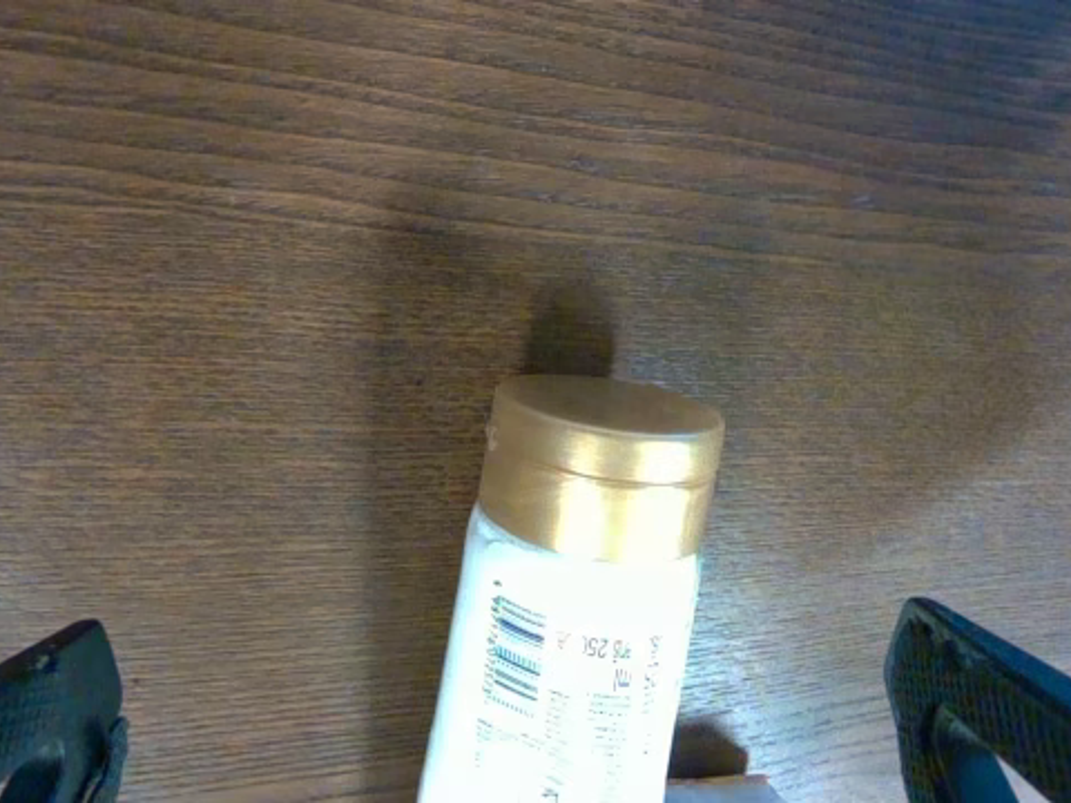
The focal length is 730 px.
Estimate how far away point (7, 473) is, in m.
0.152
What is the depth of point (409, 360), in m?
0.165
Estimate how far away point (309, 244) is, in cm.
15.4
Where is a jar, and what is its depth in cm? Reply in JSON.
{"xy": [565, 659], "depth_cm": 14.2}
